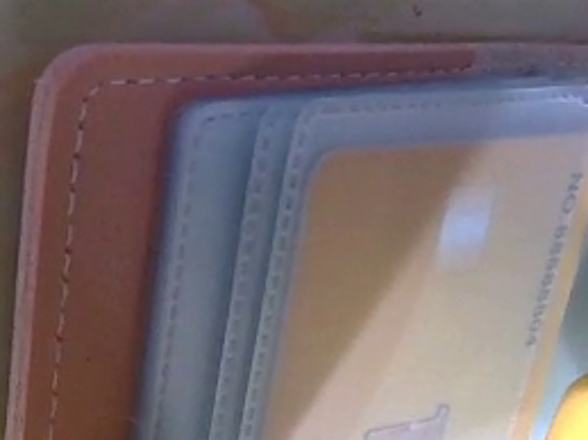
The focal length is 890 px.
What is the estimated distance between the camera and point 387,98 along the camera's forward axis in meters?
0.091

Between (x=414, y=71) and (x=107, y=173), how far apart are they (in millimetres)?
40

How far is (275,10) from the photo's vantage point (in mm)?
92

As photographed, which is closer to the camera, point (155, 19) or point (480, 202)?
point (155, 19)

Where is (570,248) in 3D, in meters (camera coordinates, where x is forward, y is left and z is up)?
(0.128, -0.037, -0.004)

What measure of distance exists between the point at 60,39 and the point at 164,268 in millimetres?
23

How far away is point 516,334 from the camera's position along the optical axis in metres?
0.127

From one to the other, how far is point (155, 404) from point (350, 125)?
0.110ft

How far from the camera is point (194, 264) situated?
0.084 metres

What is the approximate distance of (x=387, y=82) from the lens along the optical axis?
0.313 feet

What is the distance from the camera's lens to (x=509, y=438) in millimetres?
138

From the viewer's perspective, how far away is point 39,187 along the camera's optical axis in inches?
2.92

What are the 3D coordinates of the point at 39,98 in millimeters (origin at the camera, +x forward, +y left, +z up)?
(73, 22, 10)

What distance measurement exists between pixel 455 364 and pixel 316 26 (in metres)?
0.048

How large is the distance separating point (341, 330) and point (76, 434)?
3.2 centimetres

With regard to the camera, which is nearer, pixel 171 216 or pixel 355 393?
pixel 171 216

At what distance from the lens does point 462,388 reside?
0.123 m

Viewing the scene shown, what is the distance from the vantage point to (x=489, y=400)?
0.423 feet

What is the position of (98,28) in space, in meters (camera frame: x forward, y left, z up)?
(0.078, 0.018, 0.017)

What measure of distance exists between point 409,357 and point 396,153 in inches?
1.14

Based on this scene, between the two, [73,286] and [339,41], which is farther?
[339,41]
